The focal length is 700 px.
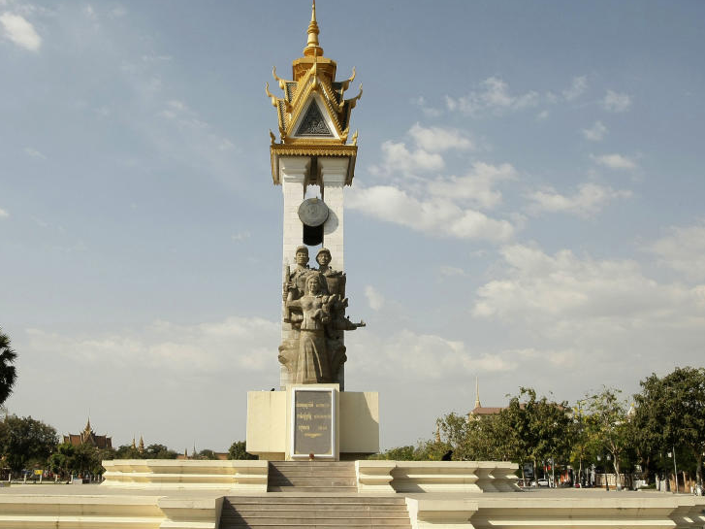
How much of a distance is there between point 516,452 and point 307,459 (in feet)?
66.4

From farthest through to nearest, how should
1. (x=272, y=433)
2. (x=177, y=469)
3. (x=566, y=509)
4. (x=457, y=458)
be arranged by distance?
(x=457, y=458) > (x=272, y=433) > (x=177, y=469) > (x=566, y=509)

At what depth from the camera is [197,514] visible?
36.1 ft

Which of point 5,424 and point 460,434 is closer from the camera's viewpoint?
point 460,434

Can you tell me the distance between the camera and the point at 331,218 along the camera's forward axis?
71.3 feet

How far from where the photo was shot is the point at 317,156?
22.3 metres

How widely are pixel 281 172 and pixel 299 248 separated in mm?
3732

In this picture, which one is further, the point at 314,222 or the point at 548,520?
the point at 314,222

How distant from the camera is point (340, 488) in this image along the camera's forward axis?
1498 cm

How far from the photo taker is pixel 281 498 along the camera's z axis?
12.6 m

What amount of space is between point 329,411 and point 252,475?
3521mm

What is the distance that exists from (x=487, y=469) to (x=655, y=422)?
2912 cm

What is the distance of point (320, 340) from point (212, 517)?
8014 millimetres

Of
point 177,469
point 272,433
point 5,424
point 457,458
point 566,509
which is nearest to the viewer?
point 566,509

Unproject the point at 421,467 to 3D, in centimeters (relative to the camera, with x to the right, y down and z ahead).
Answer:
(150, 443, 1530)

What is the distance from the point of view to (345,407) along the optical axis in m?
18.4

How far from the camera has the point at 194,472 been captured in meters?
14.8

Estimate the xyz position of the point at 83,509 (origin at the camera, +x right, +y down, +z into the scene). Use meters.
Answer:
(-4.56, 4.14, 11.63)

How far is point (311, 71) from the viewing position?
75.8 ft

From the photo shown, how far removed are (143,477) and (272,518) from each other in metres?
4.28

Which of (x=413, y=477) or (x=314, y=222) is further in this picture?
(x=314, y=222)

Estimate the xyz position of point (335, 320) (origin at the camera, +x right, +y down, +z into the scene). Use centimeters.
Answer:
(-49, 156, 1930)

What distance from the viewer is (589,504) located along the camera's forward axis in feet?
40.0
